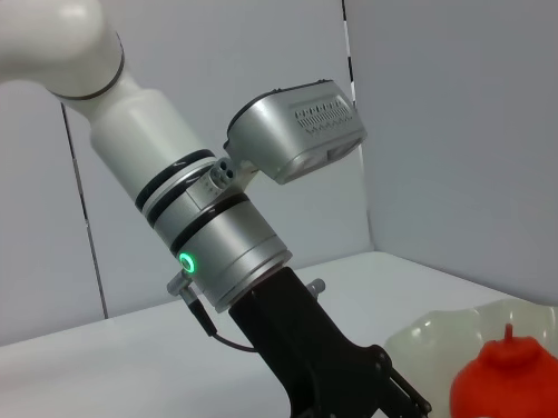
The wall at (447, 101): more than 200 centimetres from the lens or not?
no

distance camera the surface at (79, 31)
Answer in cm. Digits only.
39.4

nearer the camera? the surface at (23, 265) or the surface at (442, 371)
surface at (442, 371)

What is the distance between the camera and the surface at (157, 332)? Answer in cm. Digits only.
80.3

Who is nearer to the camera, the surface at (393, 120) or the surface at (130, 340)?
surface at (130, 340)

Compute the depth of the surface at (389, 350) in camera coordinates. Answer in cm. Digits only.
54.3

